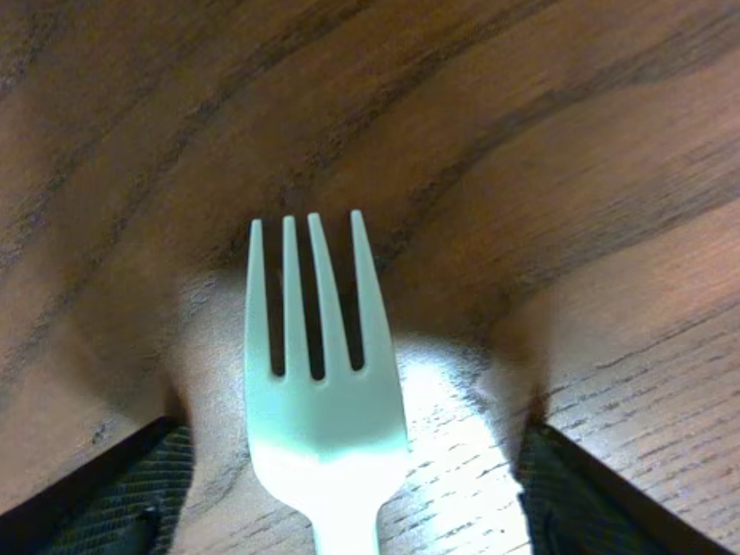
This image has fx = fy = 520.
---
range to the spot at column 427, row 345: 9cm
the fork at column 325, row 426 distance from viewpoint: 8cm
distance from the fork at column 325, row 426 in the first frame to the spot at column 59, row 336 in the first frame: 5cm
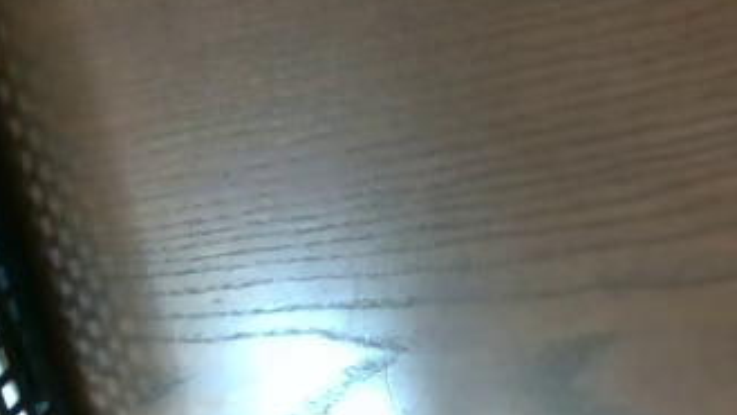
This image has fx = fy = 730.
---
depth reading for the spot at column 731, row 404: 26cm
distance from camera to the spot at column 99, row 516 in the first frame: 7cm
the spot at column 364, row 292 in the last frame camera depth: 26cm
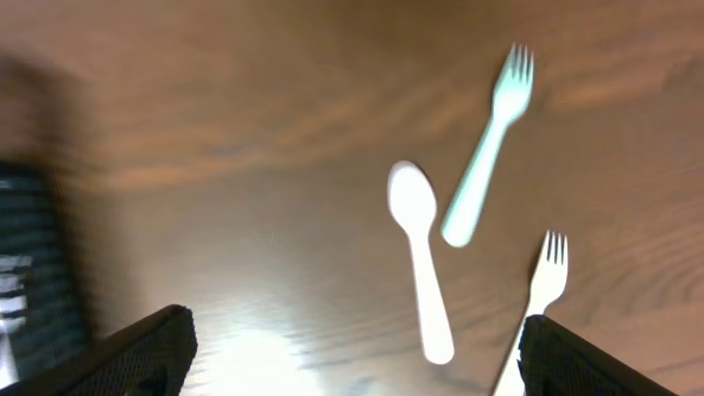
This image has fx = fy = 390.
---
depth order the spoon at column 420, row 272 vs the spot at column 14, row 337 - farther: The spoon at column 420, row 272
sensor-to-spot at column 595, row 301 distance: 31cm
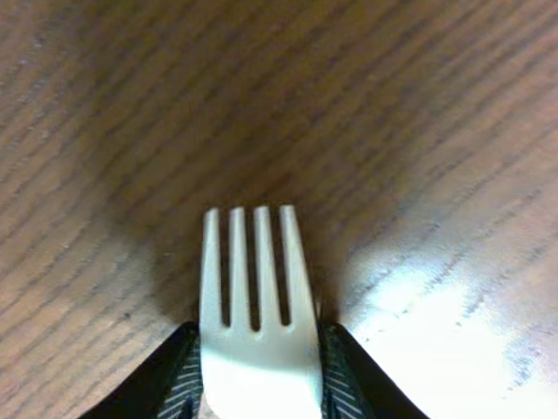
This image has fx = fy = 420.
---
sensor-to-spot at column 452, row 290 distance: 9cm
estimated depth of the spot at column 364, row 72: 8cm
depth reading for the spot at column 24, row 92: 8cm
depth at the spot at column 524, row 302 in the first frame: 9cm
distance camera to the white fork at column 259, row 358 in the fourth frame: 9cm
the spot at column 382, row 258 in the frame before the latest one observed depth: 30cm
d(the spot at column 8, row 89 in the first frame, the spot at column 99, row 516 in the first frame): 6cm
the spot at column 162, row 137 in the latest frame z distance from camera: 8cm
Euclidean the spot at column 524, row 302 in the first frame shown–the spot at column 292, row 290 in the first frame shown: 4cm
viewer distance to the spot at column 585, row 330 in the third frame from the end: 26cm
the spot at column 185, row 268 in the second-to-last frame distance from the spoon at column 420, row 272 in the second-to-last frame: 18cm
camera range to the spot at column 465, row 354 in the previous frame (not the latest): 31cm
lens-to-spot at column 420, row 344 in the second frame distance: 26cm
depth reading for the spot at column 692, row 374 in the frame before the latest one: 32cm
